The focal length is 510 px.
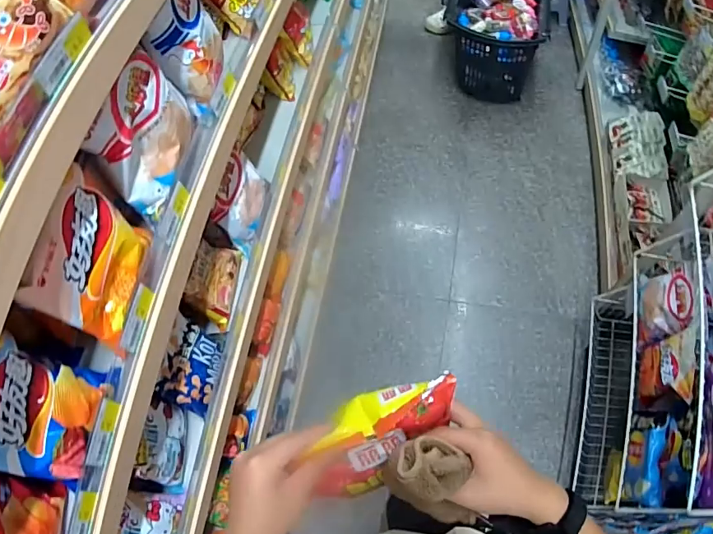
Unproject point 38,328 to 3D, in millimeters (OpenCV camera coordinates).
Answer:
(-394, 81, 535)

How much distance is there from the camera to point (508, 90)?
1762 millimetres

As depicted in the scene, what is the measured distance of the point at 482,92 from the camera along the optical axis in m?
1.81

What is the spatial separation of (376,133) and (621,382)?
1.25 m

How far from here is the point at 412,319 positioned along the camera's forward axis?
5.078ft

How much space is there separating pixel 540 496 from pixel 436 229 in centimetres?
132.8

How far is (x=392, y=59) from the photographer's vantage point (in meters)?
2.03

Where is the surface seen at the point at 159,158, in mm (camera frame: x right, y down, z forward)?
(-232, -128, 555)

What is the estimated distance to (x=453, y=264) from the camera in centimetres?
160.3

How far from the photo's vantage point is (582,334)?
146.7 cm

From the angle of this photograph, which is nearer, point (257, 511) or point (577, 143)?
point (257, 511)

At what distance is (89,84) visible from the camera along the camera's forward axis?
38.1 cm

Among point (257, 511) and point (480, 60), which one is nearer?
point (257, 511)

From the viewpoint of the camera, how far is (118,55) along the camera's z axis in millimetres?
409

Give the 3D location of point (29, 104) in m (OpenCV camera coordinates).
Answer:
(-0.261, -0.130, 0.328)

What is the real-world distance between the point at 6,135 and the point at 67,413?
284 mm

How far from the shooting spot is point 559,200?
1.67m

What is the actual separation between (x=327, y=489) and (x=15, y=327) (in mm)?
421

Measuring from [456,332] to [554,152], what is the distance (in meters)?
0.78

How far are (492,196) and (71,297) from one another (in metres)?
1.49
